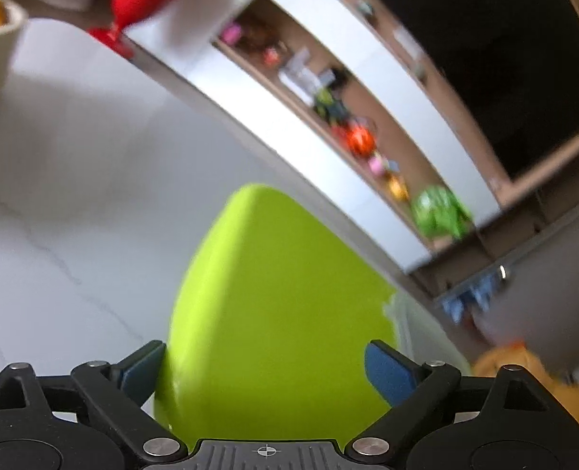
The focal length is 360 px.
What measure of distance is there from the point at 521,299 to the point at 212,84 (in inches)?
107.83

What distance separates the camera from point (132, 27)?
1117 mm

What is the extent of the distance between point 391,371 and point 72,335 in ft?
0.72

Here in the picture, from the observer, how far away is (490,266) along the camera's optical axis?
6.896ft

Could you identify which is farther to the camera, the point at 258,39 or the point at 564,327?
the point at 564,327

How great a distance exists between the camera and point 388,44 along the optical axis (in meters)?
1.52

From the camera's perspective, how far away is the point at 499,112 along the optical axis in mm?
1609

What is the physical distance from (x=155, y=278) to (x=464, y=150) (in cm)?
177.8

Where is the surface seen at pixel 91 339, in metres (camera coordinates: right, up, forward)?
(-0.148, -0.076, 0.229)

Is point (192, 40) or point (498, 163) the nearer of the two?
point (192, 40)

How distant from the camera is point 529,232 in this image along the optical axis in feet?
6.54

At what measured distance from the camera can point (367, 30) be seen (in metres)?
1.36

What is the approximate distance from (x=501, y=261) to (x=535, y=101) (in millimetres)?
1053

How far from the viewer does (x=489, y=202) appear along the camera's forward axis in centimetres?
183.8

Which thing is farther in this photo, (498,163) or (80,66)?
(498,163)

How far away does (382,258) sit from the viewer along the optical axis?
2025 millimetres

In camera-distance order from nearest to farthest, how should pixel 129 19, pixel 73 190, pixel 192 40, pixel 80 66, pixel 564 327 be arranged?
pixel 73 190, pixel 80 66, pixel 129 19, pixel 192 40, pixel 564 327

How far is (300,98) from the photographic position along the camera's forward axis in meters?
1.70

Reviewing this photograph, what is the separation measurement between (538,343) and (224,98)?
137.68 inches

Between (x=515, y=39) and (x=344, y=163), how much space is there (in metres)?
1.18

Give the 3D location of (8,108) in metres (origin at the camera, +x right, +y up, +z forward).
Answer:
(-0.286, 0.140, 0.268)

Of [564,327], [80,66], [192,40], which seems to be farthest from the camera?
[564,327]

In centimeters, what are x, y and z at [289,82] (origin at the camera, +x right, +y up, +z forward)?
(0.7, 76.7, 168.0)
